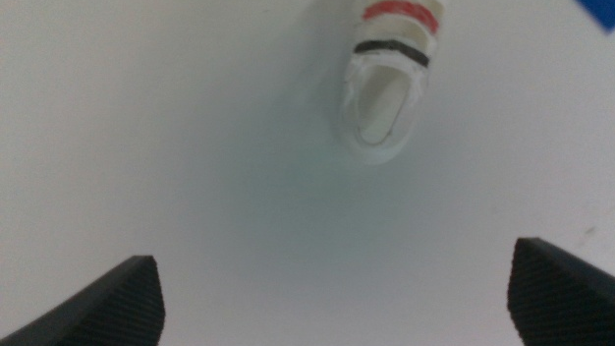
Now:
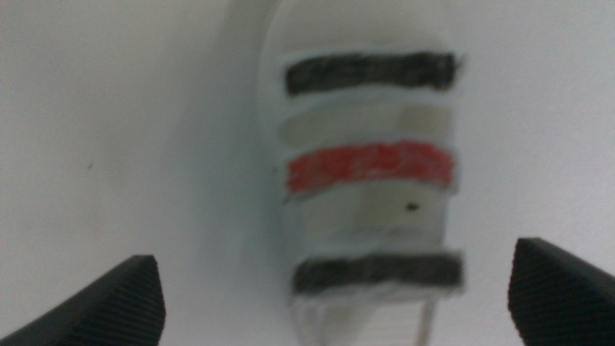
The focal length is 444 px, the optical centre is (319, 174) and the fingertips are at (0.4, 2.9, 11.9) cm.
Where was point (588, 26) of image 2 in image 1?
out of view
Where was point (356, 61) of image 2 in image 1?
out of view
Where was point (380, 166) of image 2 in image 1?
[405, 10]
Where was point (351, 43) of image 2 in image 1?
out of view
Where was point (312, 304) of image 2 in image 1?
[359, 62]
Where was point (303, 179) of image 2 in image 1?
[370, 13]
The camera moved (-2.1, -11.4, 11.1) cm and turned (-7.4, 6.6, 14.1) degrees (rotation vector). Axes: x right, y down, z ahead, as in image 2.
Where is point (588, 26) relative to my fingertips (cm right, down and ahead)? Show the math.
Match in image 1: out of view, so can't triangulate
Depth by eye ≈ 13.7 cm
Right of the camera = (x − centre x) × depth ÷ focal length = (588 − 319) × 13.7 ÷ 444 = 8.3 cm
Down from the camera = (y − centre y) × depth ÷ focal length = (26 − 174) × 13.7 ÷ 444 = -4.6 cm
From the fingertips = (right, down, depth) − fingertips = (8.3, -4.6, 13.7) − (0.4, 2.9, 11.9) = (7.9, -7.5, 1.8) cm
Would closing now pinch that exact spot? no
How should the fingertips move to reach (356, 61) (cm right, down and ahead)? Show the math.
Match in image 1: out of view, so can't triangulate
Depth by eye ≈ 10.7 cm
Right of the camera = (x − centre x) × depth ÷ focal length = (356 − 319) × 10.7 ÷ 444 = 0.9 cm
Down from the camera = (y − centre y) × depth ÷ focal length = (61 − 174) × 10.7 ÷ 444 = -2.7 cm
From the fingertips = (right, down, depth) − fingertips = (0.9, -2.7, 10.7) − (0.4, 2.9, 11.9) = (0.5, -5.6, -1.2) cm
Would closing now pinch that exact spot? no
